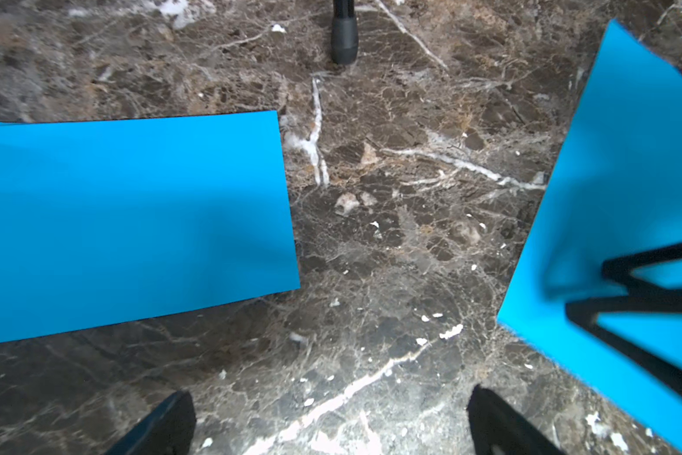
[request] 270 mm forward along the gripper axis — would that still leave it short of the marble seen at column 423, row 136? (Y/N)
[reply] N
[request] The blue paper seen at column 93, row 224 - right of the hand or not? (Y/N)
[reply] N
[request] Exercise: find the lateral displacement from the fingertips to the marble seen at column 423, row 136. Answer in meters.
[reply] right by 0.070
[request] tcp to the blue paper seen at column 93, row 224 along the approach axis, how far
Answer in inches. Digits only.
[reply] 3.2
